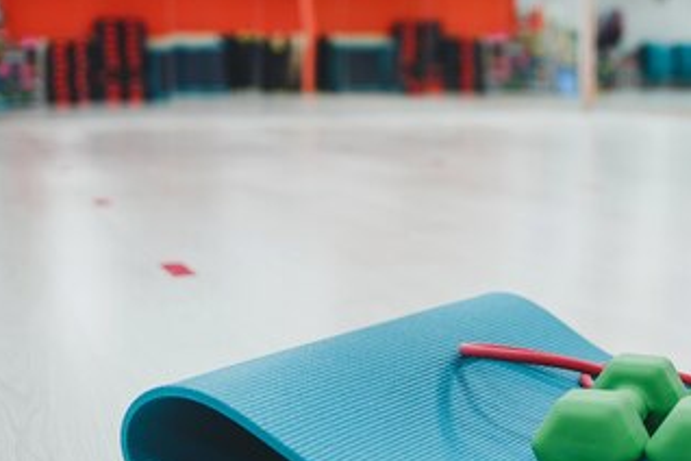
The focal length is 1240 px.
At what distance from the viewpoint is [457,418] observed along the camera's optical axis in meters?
1.71

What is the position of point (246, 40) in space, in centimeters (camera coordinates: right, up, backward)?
(-124, 240, -1593)

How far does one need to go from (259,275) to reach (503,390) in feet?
4.82

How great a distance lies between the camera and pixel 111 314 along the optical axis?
9.11 ft

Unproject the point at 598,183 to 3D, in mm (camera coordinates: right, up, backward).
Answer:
(1130, 210, -5463)

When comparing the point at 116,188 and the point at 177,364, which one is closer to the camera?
the point at 177,364

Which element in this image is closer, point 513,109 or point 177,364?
point 177,364

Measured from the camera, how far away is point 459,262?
3.33m

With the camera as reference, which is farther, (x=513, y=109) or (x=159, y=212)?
(x=513, y=109)

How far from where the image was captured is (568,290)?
2.89 meters

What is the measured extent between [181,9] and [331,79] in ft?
8.01

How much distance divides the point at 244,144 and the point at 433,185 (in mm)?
3253

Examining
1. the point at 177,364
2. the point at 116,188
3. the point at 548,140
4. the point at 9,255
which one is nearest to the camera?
the point at 177,364

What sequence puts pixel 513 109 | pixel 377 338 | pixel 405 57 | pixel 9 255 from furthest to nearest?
1. pixel 405 57
2. pixel 513 109
3. pixel 9 255
4. pixel 377 338

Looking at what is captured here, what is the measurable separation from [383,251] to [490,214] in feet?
3.06

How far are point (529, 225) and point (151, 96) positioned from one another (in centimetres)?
1212

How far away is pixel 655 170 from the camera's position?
6133mm

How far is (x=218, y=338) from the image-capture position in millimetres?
2489

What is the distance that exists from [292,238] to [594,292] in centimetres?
127

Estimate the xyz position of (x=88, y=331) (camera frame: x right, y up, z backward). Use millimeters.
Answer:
(-527, -209, -2601)

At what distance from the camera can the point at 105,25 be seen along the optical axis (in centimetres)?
1489

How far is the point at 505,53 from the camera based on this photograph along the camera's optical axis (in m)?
16.0

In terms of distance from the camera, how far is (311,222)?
13.9 ft
